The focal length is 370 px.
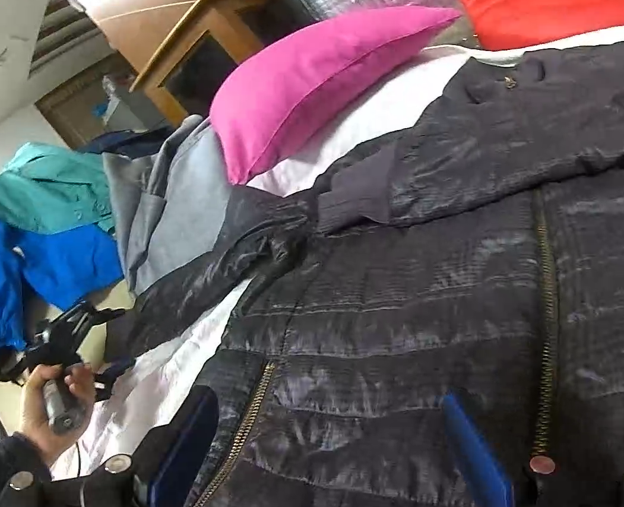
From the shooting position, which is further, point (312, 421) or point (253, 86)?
point (253, 86)

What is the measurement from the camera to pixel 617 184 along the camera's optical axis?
0.141m

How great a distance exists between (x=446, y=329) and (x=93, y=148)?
3.345 ft

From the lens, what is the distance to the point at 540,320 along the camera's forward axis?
129 millimetres

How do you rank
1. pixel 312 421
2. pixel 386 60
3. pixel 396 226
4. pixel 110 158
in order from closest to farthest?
pixel 312 421 < pixel 396 226 < pixel 386 60 < pixel 110 158

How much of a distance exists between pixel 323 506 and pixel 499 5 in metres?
0.799

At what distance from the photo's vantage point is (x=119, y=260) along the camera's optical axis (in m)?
0.619

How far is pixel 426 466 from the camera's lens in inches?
4.33

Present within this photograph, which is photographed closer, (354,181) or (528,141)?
(528,141)

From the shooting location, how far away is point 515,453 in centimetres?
6.8

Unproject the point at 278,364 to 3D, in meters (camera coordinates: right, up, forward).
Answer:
(-0.019, -0.062, 0.196)

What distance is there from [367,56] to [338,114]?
107mm

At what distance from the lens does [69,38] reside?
2346mm

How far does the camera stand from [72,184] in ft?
2.064

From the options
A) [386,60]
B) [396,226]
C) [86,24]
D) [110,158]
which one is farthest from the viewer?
[86,24]

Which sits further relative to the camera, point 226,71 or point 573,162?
point 226,71

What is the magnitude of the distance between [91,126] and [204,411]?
157.51 inches

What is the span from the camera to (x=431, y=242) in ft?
0.685

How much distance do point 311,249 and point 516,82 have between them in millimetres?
250

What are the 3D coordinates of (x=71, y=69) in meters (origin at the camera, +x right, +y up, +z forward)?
(-2.367, 1.884, 2.688)

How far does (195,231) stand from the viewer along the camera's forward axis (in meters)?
0.585

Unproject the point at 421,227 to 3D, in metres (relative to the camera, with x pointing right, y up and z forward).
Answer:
(0.070, 0.017, 0.228)

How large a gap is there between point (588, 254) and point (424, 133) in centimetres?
21.8
